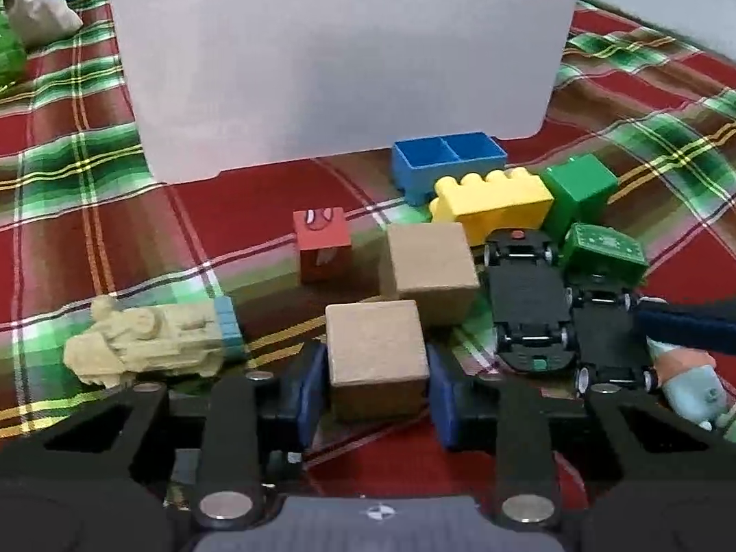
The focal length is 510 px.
In image coordinates where x increases rightward, what sign, positive or negative, does the horizontal displacement from the red cube at (323,235) to the beige toy vehicle have?
negative
Which horizontal direction in the image must a gripper holding the beige toy vehicle go to deliver it to the tan wooden cube at (376,358), right or left?
right
